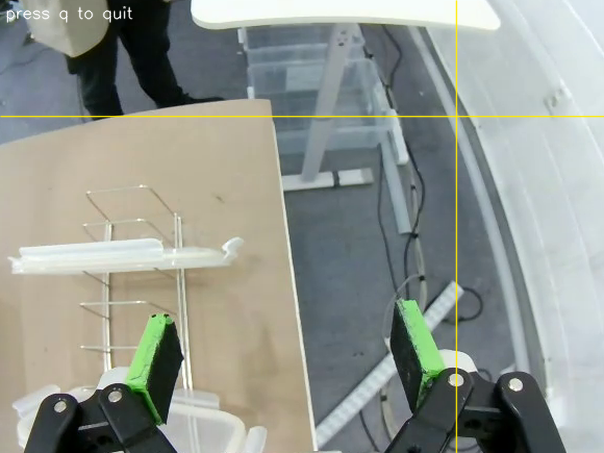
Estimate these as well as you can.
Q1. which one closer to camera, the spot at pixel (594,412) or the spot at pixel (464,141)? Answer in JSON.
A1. {"answer": "spot at pixel (594,412)"}

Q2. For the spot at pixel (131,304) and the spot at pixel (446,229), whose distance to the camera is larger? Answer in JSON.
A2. {"answer": "spot at pixel (446,229)"}

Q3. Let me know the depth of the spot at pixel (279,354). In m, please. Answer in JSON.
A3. {"answer_m": 0.38}

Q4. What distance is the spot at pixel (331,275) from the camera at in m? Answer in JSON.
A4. {"answer_m": 1.34}

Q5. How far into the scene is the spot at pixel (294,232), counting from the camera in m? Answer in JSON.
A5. {"answer_m": 1.39}

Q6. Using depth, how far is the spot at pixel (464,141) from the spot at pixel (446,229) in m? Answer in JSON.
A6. {"answer_m": 0.46}

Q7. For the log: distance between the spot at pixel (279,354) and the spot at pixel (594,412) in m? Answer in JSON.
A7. {"answer_m": 1.25}

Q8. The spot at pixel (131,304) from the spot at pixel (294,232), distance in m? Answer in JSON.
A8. {"answer_m": 1.02}

